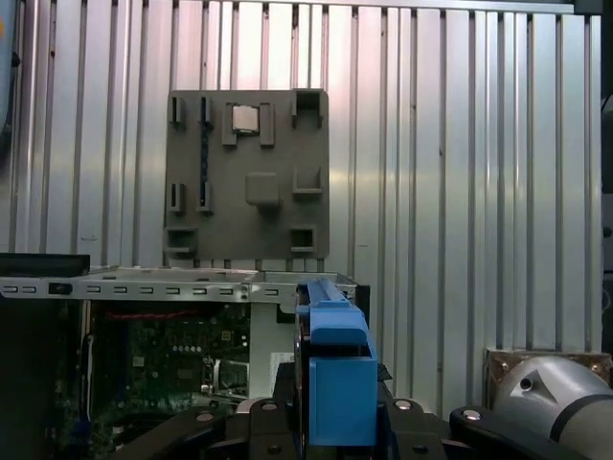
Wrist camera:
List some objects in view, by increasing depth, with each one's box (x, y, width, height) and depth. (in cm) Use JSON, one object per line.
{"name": "silver metal cylinder", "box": [493, 356, 120, 103], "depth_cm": 41.4}
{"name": "green circuit board", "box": [57, 304, 193, 155], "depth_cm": 46.6}
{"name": "gray plastic fixture board", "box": [165, 89, 164, 171], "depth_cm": 48.9}

